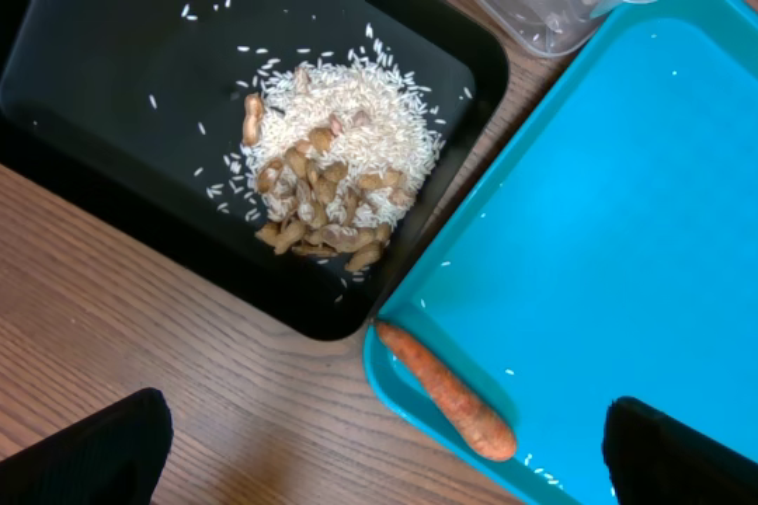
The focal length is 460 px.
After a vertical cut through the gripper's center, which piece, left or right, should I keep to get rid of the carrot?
Left
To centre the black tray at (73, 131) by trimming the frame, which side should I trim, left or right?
Right
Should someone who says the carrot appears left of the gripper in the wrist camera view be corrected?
Yes
